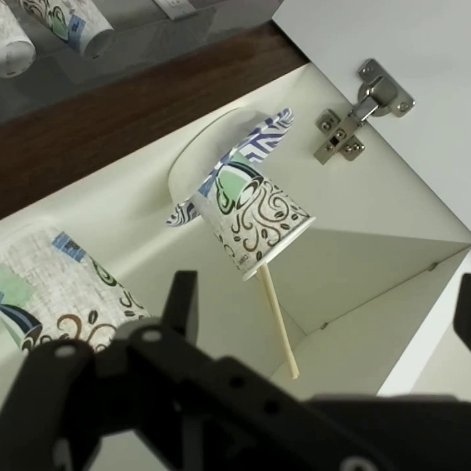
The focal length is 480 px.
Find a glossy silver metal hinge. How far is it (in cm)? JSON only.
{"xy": [384, 99], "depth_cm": 43.7}
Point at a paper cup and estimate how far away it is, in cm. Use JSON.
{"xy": [56, 296], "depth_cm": 28.4}
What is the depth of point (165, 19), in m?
0.899
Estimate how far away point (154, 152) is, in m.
0.354
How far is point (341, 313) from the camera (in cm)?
62.2
